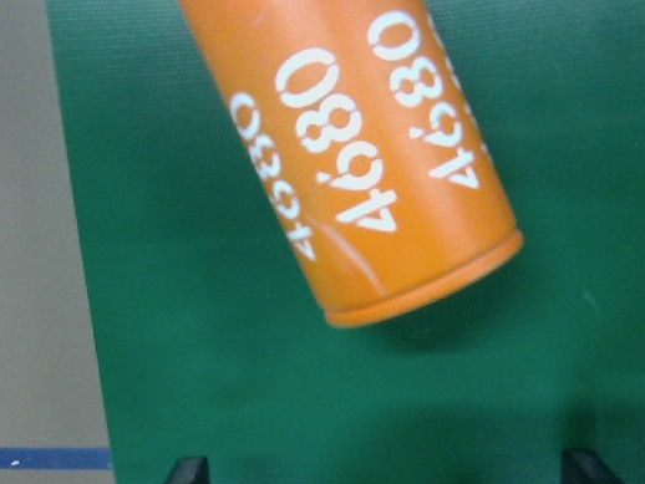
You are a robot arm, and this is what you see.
[request] Quick one: point x=593, y=93 or point x=184, y=344, which is farther out from the camera? Return JSON.
[reply] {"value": "point x=184, y=344"}
[request] Quick one: point x=31, y=294 or point x=339, y=382, which is farther out from the camera? Return JSON.
[reply] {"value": "point x=31, y=294"}
[request] Quick one: point x=417, y=117 or point x=366, y=452, which is farther out from the camera? Return JSON.
[reply] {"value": "point x=366, y=452"}
[request] Need depth of point x=20, y=45 from the camera. [millimetres] Return JSON.
[reply] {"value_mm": 221}
[request] Estimate the distance that separates point x=184, y=344 and point x=593, y=93. [millimetres] Return JSON.
[reply] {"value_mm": 118}
